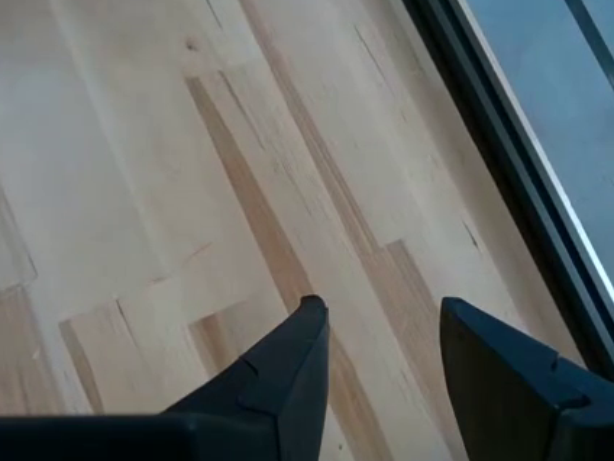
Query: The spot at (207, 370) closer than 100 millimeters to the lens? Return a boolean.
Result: false
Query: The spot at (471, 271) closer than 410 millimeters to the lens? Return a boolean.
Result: true
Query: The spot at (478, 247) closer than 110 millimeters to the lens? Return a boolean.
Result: false
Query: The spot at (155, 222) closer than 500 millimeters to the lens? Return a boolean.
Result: true
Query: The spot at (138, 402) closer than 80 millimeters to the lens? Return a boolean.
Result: false
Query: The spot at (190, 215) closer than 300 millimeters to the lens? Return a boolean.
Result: true
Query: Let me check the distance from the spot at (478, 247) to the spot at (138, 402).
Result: 184 millimeters
